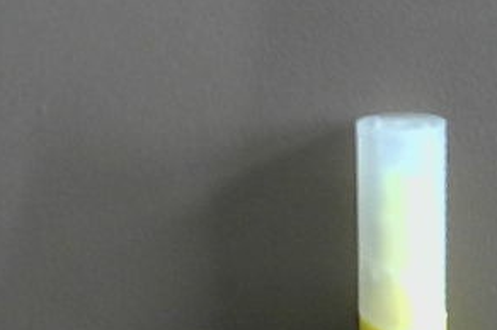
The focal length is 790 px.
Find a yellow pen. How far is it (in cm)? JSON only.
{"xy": [399, 147], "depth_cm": 13.5}
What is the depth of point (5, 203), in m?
0.144
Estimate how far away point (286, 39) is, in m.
0.141
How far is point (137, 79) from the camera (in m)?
0.142
